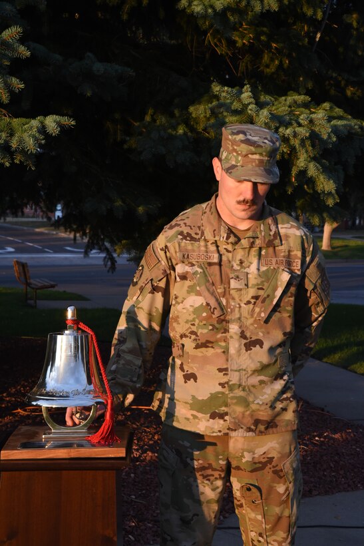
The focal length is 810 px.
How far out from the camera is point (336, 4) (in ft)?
21.6

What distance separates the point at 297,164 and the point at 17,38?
195 centimetres

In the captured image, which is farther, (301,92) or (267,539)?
(301,92)

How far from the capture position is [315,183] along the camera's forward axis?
5.59m

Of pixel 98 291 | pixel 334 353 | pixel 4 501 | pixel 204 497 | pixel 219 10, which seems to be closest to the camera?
pixel 4 501

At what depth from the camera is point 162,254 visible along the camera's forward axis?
2.77 m

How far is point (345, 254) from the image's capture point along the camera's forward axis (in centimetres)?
2819

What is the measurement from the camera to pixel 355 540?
411cm

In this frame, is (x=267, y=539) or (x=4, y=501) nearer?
(x=4, y=501)

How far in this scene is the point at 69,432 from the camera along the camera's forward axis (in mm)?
2436

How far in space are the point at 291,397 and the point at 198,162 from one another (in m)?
3.27

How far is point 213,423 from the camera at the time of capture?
2680mm

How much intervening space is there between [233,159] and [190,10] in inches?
123

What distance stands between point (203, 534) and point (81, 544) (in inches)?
22.1

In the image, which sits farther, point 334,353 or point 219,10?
point 334,353

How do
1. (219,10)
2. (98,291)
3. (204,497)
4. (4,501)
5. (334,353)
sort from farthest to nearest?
(98,291) > (334,353) > (219,10) > (204,497) > (4,501)

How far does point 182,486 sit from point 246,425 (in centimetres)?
30

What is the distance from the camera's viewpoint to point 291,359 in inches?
118

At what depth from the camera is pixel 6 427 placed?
18.5 feet

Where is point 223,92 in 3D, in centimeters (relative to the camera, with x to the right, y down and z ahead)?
(28, -124, 553)

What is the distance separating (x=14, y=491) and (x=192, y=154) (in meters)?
3.57

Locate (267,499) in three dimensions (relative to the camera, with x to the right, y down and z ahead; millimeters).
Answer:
(285, 752, 2674)

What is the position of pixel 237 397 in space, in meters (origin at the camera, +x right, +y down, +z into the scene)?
(0.19, 0.41, 2.67)
